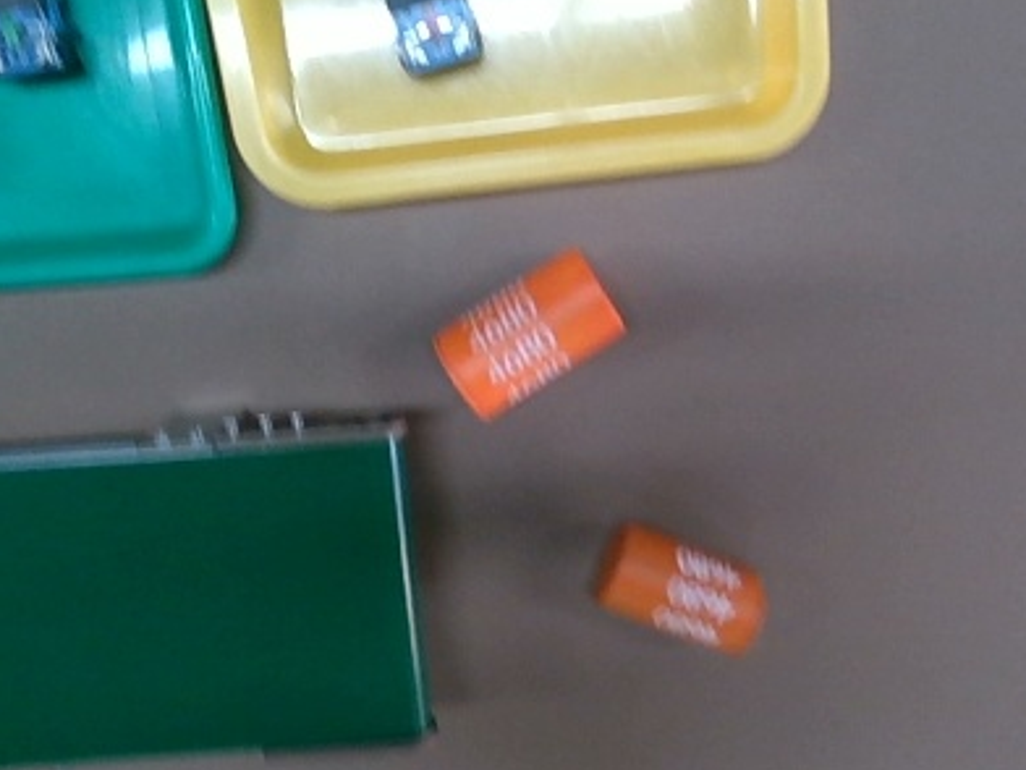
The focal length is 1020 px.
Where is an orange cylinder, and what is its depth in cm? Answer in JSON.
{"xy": [545, 320], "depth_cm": 46.4}
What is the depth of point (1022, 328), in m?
0.516
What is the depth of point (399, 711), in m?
0.485
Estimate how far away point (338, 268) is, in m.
0.488
